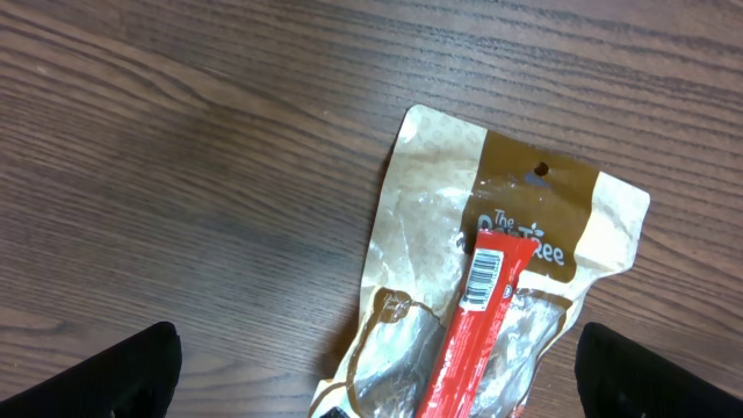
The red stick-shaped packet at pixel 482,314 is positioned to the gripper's right.
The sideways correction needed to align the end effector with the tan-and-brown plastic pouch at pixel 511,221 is 73 millimetres right.
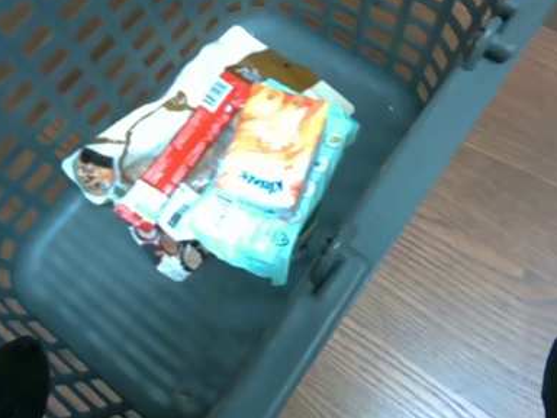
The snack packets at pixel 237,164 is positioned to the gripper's left.
